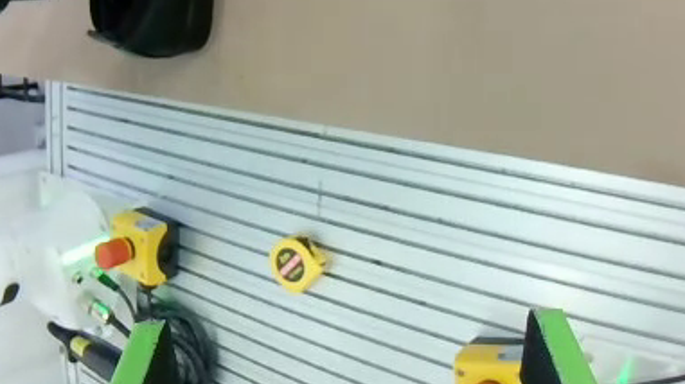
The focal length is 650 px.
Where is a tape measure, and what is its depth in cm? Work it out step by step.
Pixel: (297, 261)
Opposite edges: (277, 243), (315, 281)
Apparent span = √((315 − 277)² + (281 − 243)²) = 54 px
Real span ≈ 5.9 cm
Distance = focal length × real span / apparent span = 650 × 5.9 / 54 = 71.0 cm
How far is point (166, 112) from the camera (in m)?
0.809
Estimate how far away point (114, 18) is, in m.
0.521
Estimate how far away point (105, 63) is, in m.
0.651
